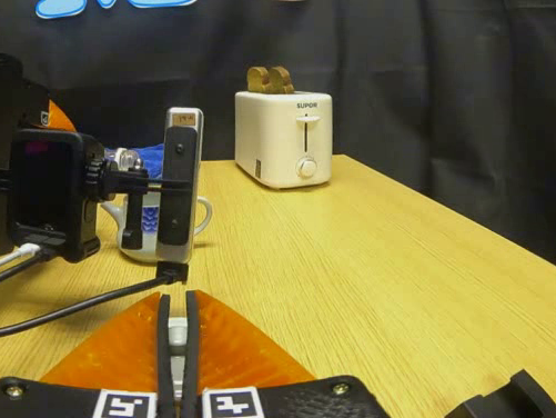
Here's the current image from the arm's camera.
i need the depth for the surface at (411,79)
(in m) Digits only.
0.708

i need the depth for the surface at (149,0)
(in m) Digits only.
0.556

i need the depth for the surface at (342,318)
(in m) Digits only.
0.267

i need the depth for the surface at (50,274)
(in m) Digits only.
0.279

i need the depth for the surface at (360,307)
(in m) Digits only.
0.280

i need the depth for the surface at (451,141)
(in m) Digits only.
0.684

